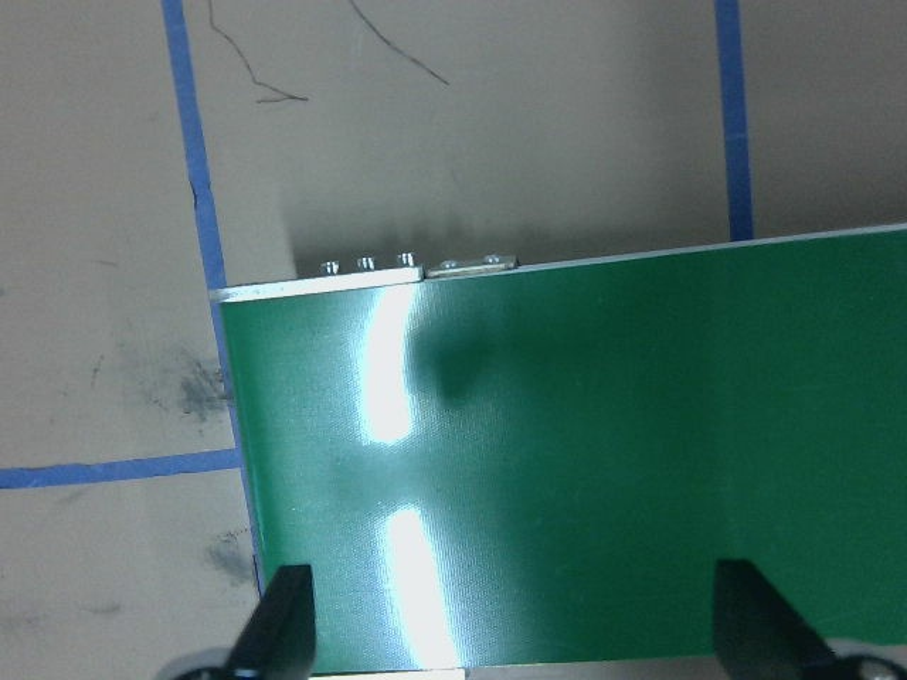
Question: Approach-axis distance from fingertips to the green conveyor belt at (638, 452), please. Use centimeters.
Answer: 7.9 centimeters more.

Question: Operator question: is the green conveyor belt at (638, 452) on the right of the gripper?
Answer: Yep.

